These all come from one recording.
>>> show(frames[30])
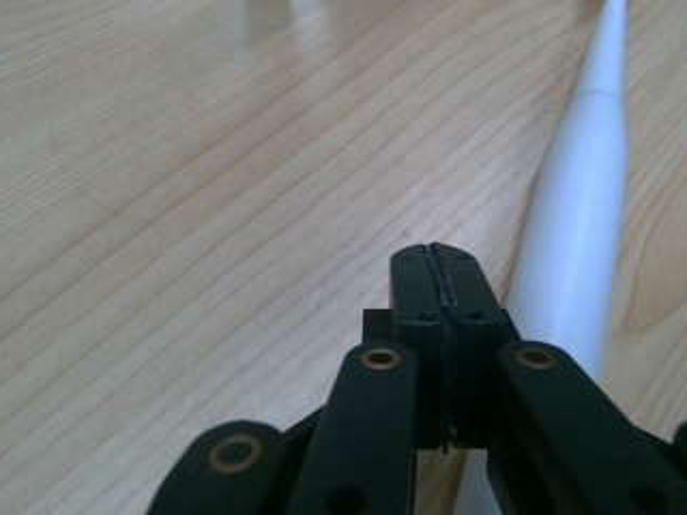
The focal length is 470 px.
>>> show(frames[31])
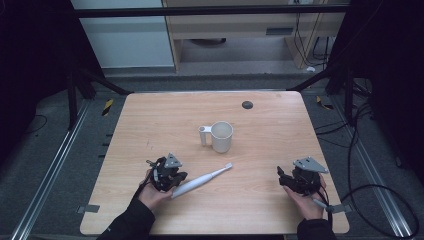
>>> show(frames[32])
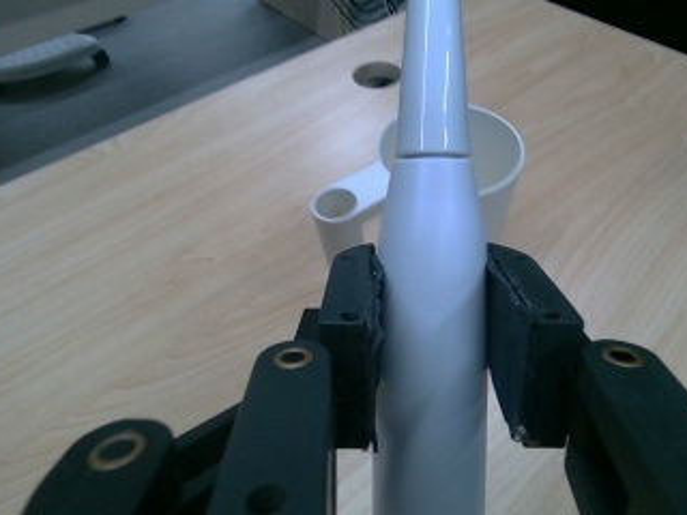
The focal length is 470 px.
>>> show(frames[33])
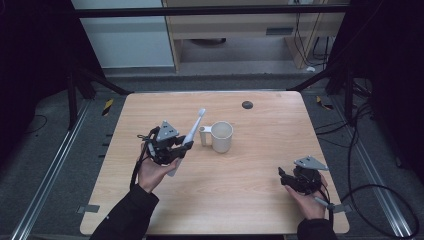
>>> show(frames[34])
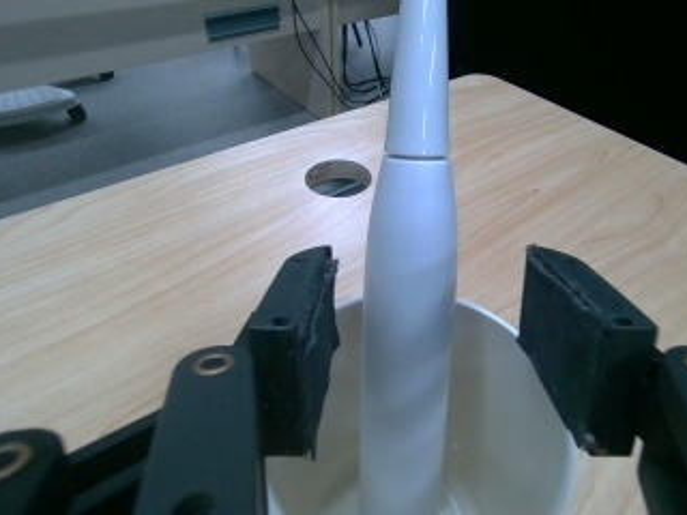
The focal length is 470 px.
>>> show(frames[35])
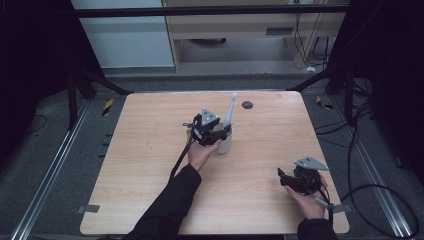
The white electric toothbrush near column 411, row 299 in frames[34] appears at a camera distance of 94 mm.
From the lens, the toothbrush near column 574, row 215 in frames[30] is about 121 mm away.
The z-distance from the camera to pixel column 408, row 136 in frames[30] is 152 mm.
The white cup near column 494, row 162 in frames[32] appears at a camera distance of 252 mm.
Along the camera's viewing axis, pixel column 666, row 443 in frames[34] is 62 mm out.
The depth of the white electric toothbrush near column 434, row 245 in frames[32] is 91 mm.
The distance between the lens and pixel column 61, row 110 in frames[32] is 1551 mm.
